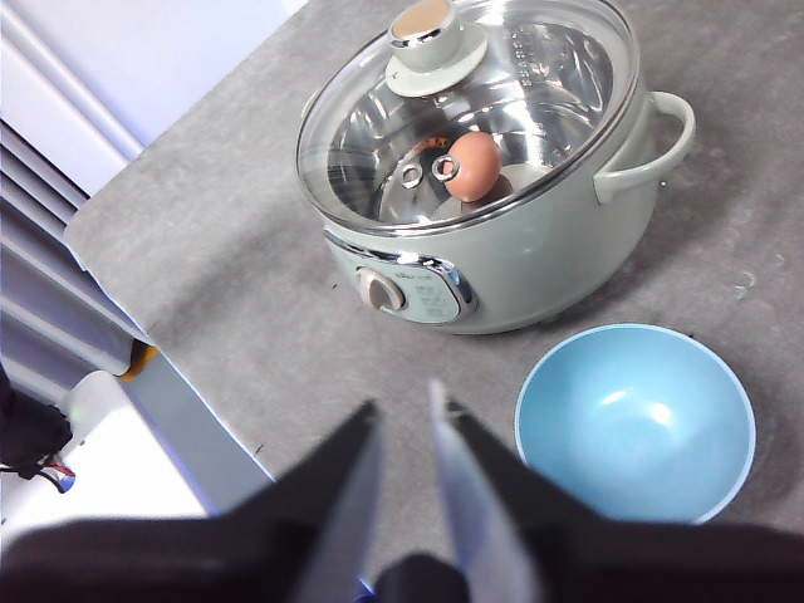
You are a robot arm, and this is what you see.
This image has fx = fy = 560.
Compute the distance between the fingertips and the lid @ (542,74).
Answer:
The gap from the gripper tips to the lid is around 37.6 cm.
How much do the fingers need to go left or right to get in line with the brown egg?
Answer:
I need to move sideways to line up with the brown egg, and the move is 4.5 cm right.
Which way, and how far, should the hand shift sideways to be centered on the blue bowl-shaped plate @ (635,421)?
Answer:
For the fingers to line up with the blue bowl-shaped plate, the hand should shift 13.6 cm right.
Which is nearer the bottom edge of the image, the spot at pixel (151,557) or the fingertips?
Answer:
The spot at pixel (151,557) is nearer the bottom of the image than the fingertips.
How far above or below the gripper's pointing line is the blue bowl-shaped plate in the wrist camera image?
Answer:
In the wrist camera image, the vertical offset of the blue bowl-shaped plate from the gripper's pointing line is 12.2 cm down.
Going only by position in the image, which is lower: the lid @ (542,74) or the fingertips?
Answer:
In the image, the fingertips appear lower than the lid @ (542,74).
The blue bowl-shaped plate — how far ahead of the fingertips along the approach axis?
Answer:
In the pointing direction, the distance still to close between the jaws and the blue bowl-shaped plate is 18.1 cm.
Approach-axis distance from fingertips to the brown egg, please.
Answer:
The gripper's remaining advance to be level with the brown egg is 30.5 cm.
